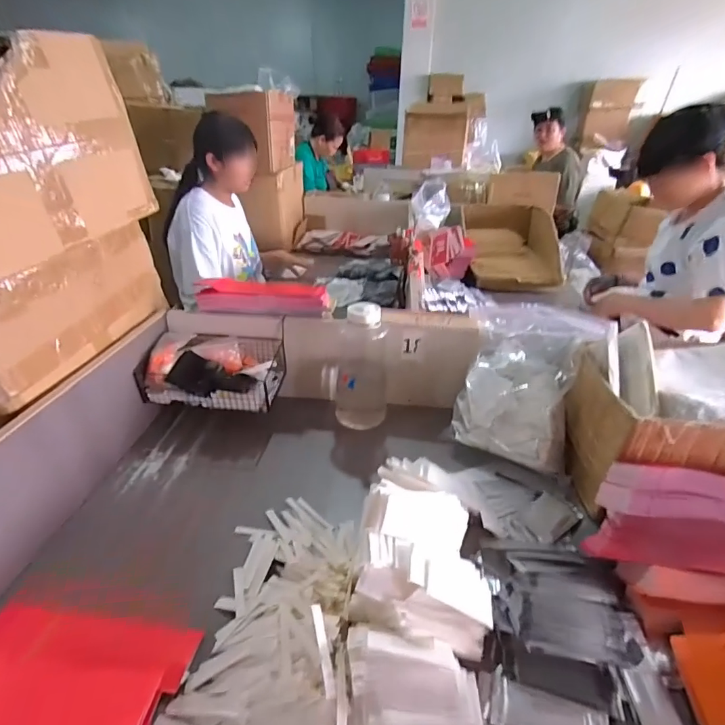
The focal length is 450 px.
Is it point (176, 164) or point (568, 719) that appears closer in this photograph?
point (568, 719)

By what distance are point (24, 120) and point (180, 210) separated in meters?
0.813

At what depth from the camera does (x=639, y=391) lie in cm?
75.9

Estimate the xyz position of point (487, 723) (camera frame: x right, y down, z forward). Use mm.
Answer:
(138, 398, 490)

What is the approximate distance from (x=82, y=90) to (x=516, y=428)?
93.0 cm

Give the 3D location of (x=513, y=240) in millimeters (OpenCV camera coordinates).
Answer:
(649, -523, 1928)

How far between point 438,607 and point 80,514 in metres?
0.593

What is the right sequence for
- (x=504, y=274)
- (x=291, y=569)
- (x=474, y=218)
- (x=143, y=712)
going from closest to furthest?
(x=143, y=712)
(x=291, y=569)
(x=504, y=274)
(x=474, y=218)

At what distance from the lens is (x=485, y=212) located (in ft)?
6.755

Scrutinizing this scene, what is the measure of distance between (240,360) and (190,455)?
213mm

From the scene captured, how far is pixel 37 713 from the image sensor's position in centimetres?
46.1

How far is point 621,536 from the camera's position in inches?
25.02

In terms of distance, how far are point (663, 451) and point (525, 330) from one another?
0.324 metres

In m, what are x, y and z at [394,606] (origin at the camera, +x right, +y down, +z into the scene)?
(0.038, 0.290, 0.528)

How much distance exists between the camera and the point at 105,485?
0.796 meters

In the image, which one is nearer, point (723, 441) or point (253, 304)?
point (723, 441)

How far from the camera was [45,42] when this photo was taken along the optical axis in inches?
25.82

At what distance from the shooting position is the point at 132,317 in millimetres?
903

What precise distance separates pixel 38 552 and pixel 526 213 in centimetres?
209.4

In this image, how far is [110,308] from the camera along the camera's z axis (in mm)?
862

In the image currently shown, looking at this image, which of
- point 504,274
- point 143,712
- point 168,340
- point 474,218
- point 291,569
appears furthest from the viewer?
point 474,218

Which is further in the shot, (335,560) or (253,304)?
(253,304)

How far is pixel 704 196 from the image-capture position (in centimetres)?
122.6
